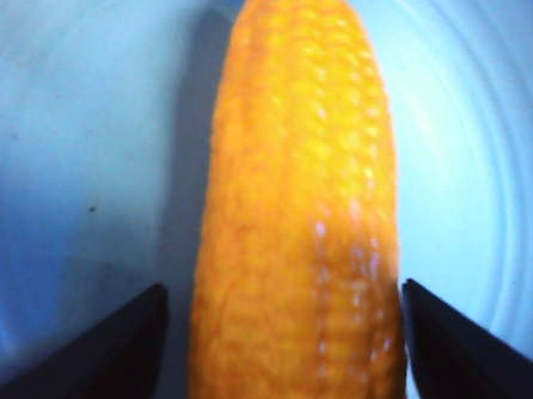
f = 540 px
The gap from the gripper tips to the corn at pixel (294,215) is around 23 millimetres.
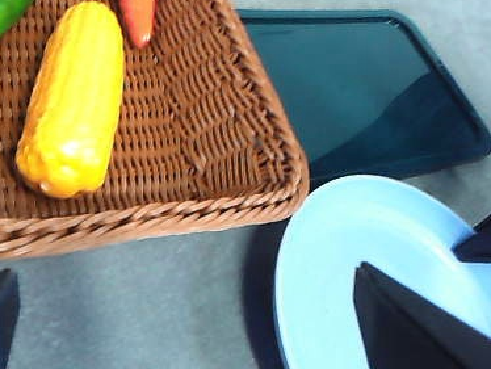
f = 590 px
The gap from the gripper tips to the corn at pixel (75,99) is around 188 millimetres.
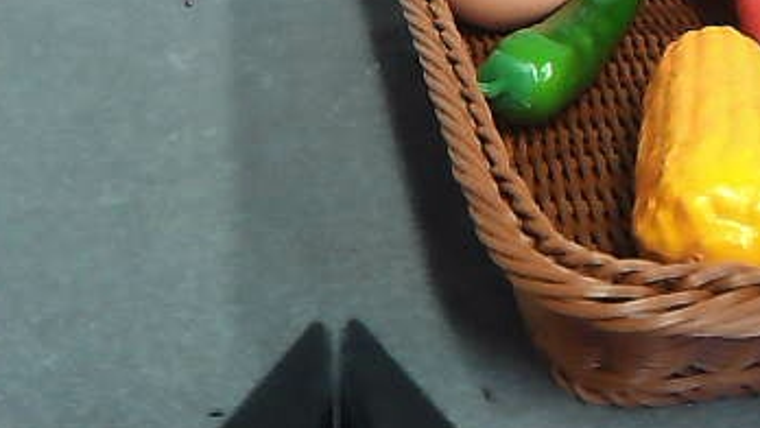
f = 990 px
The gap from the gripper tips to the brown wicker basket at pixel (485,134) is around 155 millimetres.
